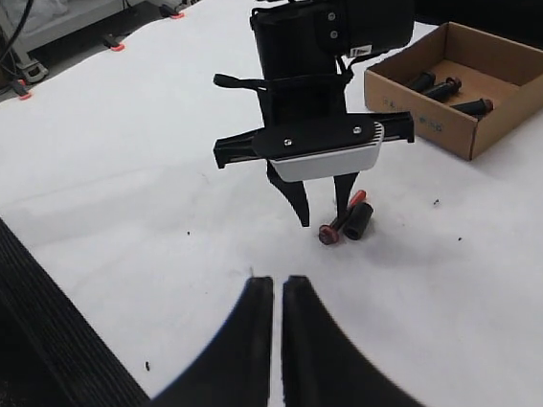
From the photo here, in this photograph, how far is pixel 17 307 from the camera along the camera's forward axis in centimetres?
44.6

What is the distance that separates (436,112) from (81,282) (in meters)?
0.39

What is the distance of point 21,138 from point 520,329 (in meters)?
0.63

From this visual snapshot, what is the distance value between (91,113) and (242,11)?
0.33 m

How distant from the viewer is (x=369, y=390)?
0.08 meters

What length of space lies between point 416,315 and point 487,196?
5.88 inches

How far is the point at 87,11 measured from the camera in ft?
7.71

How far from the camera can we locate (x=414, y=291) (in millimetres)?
381

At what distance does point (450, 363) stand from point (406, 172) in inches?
7.87

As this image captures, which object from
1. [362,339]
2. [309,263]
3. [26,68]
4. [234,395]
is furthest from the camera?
[26,68]

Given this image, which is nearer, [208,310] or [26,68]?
[208,310]

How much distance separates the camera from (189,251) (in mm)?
451

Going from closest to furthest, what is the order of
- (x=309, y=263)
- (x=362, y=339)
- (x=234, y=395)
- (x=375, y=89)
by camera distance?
(x=234, y=395)
(x=362, y=339)
(x=309, y=263)
(x=375, y=89)

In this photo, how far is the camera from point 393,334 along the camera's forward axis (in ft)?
1.17

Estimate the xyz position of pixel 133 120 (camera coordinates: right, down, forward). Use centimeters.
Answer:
(-18.6, -11.3, 63.1)

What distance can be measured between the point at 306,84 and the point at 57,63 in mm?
2387

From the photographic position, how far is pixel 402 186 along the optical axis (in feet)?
1.52

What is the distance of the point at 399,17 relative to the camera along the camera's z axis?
12.23 inches

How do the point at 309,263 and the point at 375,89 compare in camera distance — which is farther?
the point at 375,89

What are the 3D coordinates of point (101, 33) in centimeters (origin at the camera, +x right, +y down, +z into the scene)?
(-91.9, -91.6, 252.1)

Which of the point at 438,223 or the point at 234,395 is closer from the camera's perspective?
the point at 234,395

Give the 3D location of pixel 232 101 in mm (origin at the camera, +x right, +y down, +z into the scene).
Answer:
(-53, -137, 625)

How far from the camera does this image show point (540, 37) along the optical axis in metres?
0.65
